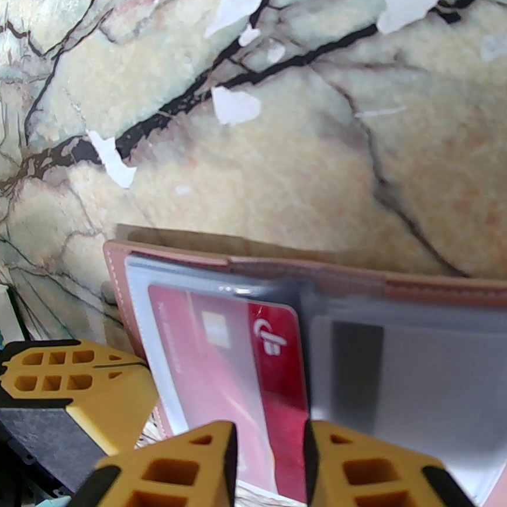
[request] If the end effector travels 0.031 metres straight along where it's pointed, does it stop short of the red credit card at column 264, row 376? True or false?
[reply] False
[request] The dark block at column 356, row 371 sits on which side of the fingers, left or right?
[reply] Right
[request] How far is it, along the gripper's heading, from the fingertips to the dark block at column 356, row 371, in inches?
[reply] 0.2 inches
